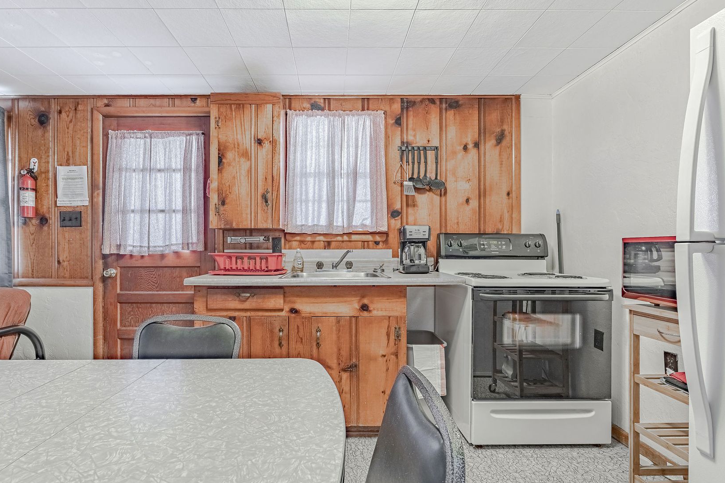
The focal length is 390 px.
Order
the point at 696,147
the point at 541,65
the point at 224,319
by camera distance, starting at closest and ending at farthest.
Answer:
1. the point at 696,147
2. the point at 224,319
3. the point at 541,65

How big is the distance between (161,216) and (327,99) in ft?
5.08

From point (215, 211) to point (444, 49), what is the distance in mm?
1802

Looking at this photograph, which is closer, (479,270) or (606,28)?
(606,28)

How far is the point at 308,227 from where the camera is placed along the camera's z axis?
294cm

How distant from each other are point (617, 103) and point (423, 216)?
4.48 feet

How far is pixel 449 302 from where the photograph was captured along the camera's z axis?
2.58m

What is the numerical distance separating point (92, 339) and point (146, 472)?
2.91m

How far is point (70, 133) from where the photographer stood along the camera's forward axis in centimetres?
295

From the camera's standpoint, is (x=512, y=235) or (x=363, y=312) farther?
(x=512, y=235)

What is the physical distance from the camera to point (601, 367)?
7.16 feet

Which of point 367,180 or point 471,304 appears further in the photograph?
point 367,180

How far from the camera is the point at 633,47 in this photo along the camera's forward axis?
2.26 m

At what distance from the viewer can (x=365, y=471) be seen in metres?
1.89

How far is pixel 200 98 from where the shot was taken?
2.99 metres

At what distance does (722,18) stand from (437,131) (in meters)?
2.10

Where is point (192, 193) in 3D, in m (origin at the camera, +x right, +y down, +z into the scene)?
(-1.29, -0.37, 2.94)

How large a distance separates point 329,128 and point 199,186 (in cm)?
108

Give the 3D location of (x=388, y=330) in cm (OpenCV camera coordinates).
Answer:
(15, 53, 230)

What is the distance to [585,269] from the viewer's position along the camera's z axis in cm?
264

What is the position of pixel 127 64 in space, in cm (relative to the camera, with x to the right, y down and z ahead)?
(-149, -112, 246)

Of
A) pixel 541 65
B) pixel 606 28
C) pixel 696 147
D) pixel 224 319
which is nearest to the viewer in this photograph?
pixel 696 147

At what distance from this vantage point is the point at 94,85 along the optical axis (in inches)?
109
